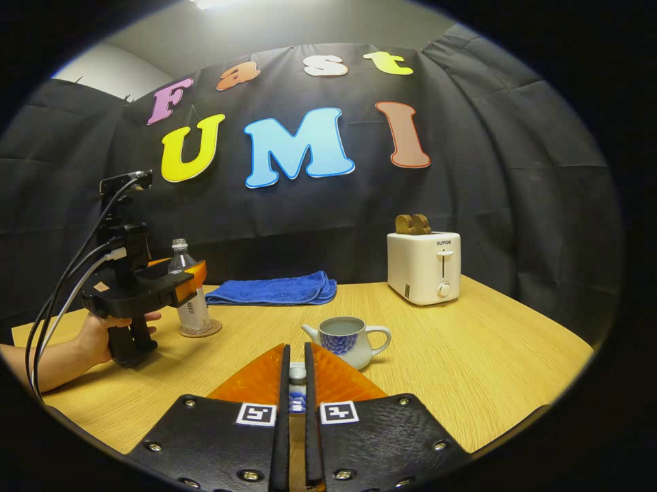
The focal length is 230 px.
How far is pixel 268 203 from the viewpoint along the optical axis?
0.643 m

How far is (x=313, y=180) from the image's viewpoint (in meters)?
0.635

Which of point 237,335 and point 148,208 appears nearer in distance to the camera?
point 237,335

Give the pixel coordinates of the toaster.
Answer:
(423, 266)

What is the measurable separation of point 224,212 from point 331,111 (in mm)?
548

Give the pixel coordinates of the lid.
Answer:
[298, 393]

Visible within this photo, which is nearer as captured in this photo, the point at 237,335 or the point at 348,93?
the point at 237,335

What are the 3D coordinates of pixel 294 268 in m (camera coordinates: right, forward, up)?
(-0.102, 0.658, -0.077)

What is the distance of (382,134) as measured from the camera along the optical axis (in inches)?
24.83

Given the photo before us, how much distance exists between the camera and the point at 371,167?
63.4 centimetres

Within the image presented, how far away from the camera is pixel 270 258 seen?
65.8 centimetres

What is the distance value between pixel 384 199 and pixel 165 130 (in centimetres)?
96.7

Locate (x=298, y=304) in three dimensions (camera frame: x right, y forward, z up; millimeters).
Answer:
(-69, 498, -157)

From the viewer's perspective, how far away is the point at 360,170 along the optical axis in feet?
2.080

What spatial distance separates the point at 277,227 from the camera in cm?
64.8

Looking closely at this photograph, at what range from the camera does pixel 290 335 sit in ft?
1.127

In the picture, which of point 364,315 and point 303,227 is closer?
point 364,315

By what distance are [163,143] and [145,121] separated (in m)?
0.268

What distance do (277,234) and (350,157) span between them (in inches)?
14.01
